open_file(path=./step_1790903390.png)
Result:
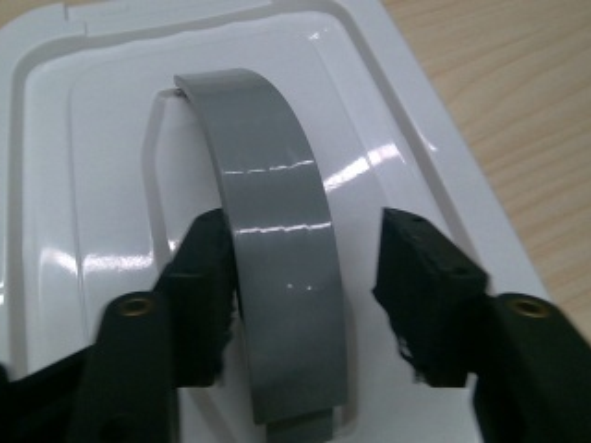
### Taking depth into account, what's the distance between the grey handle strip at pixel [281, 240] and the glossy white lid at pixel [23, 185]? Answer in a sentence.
My estimate is 10.3 cm.

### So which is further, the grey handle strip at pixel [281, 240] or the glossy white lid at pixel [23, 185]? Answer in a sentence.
That would be the glossy white lid.

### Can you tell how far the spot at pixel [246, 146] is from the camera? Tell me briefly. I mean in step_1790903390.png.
Close to 9.8 cm.

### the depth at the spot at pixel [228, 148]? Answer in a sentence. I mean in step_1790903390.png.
The depth is 9.7 cm.

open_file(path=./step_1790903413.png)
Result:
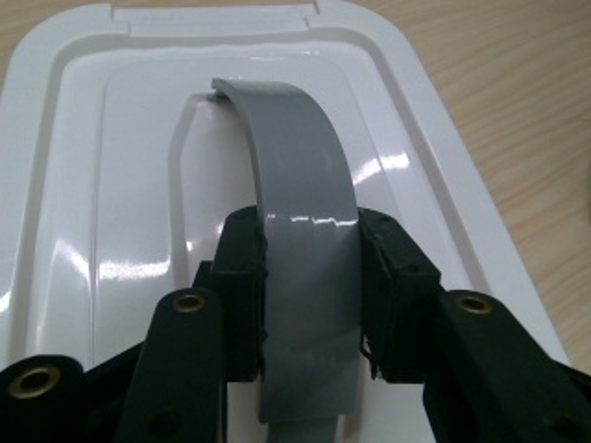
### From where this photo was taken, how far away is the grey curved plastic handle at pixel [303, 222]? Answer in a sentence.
The depth is 9.6 cm.

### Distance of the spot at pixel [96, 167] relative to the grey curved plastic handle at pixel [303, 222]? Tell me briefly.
Best guess: 14.9 cm.

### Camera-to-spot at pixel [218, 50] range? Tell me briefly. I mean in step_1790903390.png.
16.3 cm from the camera.

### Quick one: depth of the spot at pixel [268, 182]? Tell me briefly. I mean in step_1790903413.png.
10.1 cm or so.

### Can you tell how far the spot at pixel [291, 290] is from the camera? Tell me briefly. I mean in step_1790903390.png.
Approximately 9.0 cm.

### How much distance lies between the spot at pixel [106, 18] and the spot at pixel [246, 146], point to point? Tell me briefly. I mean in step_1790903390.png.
approx 11.5 cm

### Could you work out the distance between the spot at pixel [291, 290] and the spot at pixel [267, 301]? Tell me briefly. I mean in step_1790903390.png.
approx 0.8 cm

